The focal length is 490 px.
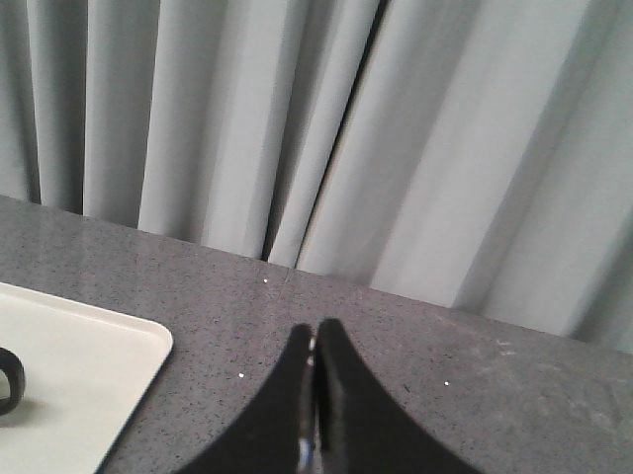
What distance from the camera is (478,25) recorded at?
1.925 feet

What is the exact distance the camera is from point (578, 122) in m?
0.62

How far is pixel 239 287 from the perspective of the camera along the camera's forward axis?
2.080 feet

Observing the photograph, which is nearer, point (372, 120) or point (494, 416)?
point (494, 416)

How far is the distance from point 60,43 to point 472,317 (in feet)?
2.18

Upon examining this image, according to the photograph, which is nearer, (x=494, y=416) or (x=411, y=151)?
(x=494, y=416)

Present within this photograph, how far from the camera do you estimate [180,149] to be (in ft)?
2.19

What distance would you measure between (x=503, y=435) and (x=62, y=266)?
21.01 inches

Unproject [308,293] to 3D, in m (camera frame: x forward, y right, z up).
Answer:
(0.658, -0.007, -0.092)

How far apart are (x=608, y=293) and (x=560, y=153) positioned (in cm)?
22.2

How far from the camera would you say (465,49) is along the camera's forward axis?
60.1cm

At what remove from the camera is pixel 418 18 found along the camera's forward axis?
567 millimetres

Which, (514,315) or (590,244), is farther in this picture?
(514,315)

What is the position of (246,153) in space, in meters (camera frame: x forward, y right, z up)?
(0.643, -0.088, 0.095)

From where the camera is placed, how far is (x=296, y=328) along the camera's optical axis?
0.350 feet

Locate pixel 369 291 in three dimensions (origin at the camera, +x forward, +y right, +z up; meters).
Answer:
(0.698, 0.080, -0.095)

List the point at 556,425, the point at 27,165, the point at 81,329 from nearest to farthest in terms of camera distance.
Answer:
the point at 81,329 → the point at 556,425 → the point at 27,165

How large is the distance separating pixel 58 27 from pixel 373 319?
21.66 inches

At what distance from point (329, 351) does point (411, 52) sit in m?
0.56

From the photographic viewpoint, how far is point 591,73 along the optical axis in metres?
0.59

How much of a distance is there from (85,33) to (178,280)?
0.35 meters

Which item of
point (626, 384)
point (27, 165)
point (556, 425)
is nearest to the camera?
point (556, 425)

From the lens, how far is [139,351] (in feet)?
1.61
